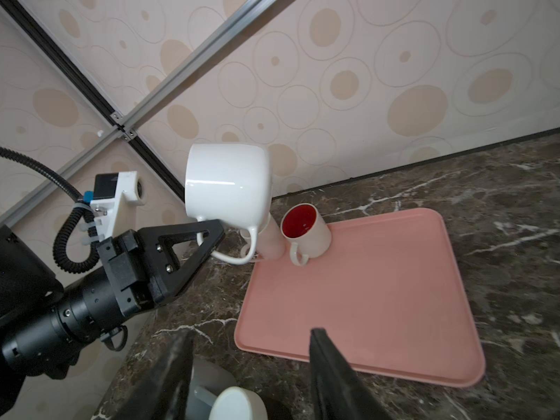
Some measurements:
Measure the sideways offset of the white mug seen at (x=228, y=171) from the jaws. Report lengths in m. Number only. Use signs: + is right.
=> -0.019
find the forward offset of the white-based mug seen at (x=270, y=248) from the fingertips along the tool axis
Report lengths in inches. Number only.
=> 14.6
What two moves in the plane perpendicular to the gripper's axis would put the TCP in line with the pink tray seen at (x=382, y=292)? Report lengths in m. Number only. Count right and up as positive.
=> [0.218, -0.200]
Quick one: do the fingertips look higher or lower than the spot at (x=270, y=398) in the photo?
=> Higher
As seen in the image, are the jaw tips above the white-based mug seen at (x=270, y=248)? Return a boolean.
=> False
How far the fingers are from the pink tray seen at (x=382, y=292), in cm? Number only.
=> 36.9
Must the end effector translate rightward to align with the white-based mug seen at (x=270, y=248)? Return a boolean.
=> True
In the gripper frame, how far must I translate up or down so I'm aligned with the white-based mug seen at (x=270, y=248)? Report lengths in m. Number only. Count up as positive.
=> -0.226
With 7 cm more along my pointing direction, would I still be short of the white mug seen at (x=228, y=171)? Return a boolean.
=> True
